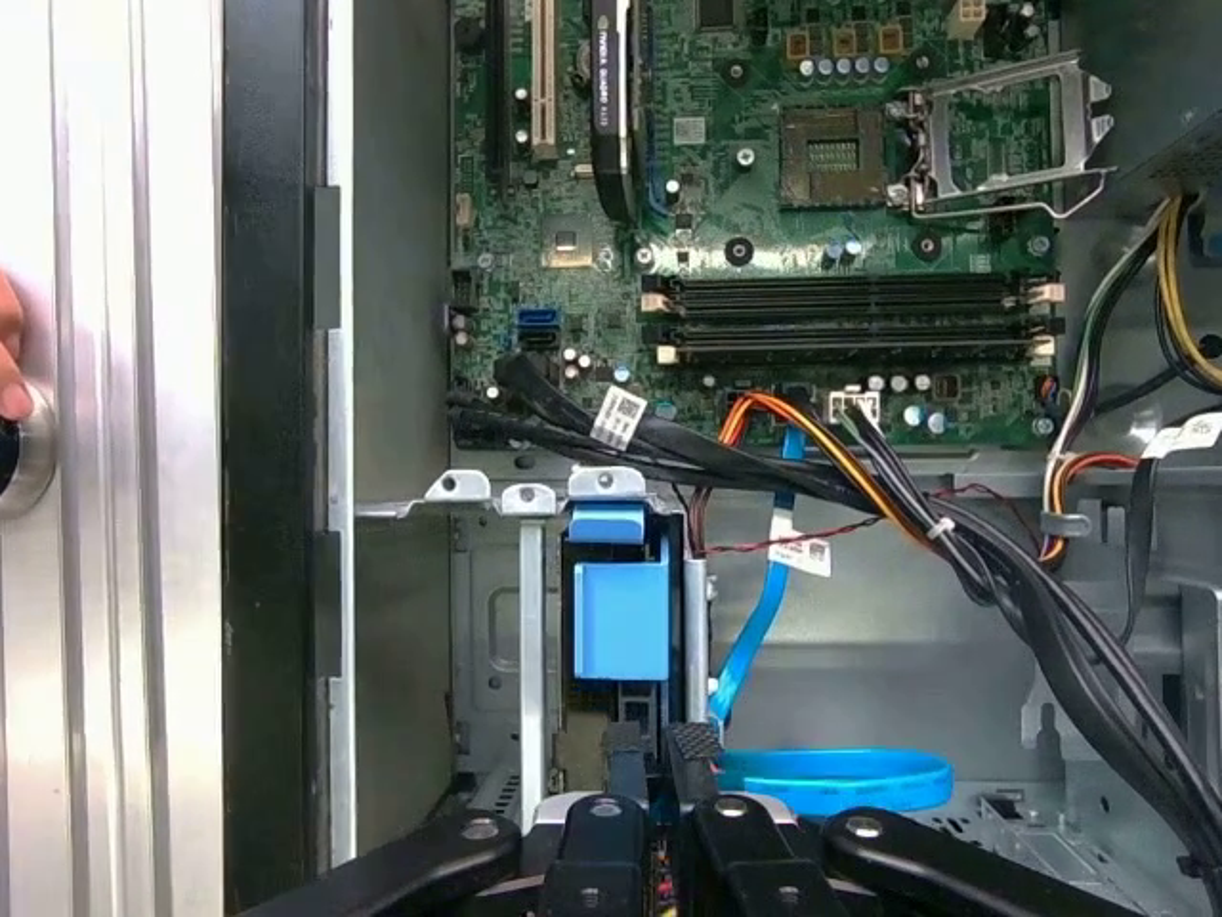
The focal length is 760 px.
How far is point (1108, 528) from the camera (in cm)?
26.4
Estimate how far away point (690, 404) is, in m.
0.311
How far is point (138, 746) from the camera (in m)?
0.351
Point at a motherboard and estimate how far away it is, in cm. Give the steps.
Location: (690, 224)
Edges: (453, 223), (1053, 223)
Apparent span = 1053 − 453 = 600 px
Actual span ≈ 24.4 cm
Depth = focal length × actual span ÷ apparent span = 760 × 24.4 ÷ 600 = 30.9 cm
